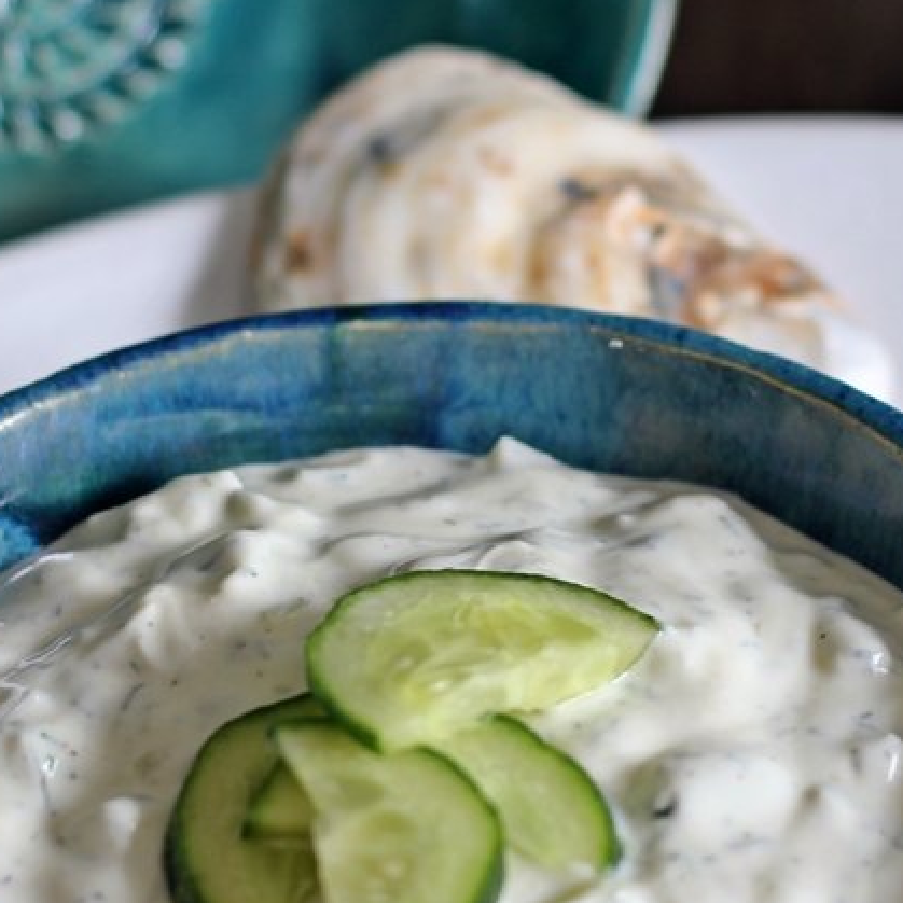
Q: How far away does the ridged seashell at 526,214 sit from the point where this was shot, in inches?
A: 17.4 inches
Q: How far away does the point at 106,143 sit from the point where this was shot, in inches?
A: 20.4 inches
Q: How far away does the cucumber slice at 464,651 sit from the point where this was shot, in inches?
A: 13.3 inches
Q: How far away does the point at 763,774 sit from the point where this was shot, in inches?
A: 13.3 inches
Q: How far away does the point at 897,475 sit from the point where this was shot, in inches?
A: 14.6 inches
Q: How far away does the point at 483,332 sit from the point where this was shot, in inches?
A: 15.3 inches
